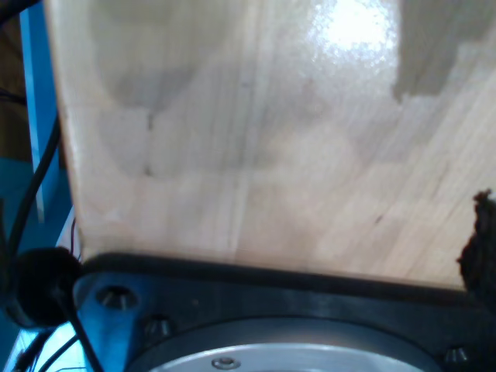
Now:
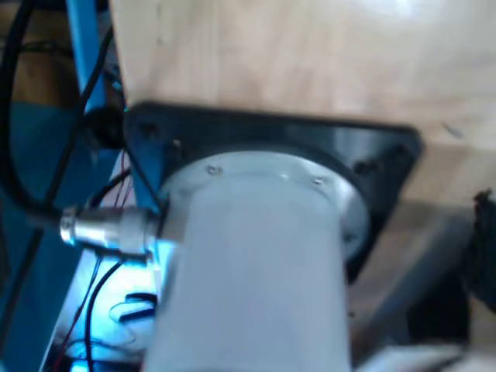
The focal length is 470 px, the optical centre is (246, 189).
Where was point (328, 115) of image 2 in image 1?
[414, 281]
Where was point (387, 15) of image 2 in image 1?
out of view
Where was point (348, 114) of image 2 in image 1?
[445, 282]
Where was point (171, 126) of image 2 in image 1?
[155, 291]
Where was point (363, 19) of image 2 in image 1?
out of view
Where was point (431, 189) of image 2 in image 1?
out of view
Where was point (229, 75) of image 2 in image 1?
[263, 221]
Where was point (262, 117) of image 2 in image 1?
[308, 282]
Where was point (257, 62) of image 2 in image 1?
[314, 205]
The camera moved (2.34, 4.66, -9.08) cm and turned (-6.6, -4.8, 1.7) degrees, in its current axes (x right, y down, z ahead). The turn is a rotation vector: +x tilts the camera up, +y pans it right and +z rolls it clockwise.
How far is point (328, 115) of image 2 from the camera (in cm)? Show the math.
Same point in image 1: (414, 281)
Lens distortion: small
Without the rotation = (414, 281) rotated by (6.6, 4.8, -1.7) degrees = (459, 222)
Disparity in x = 459 - 328 = 131 px
Pixels from centre = 459 - 246 = 213 px
Depth = (focal length · move right - pixels from centre · move ahead) / disparity = (470 · 2.34 - 213 · (-9.08)) / 131 = (1099.8 - (-1934.04)) / 131 = 3033.84 / 131 = 23.2 cm
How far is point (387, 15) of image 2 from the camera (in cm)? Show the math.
Same point in image 1: out of view, so can't triangulate
Estimated depth ≈ 19.3 cm
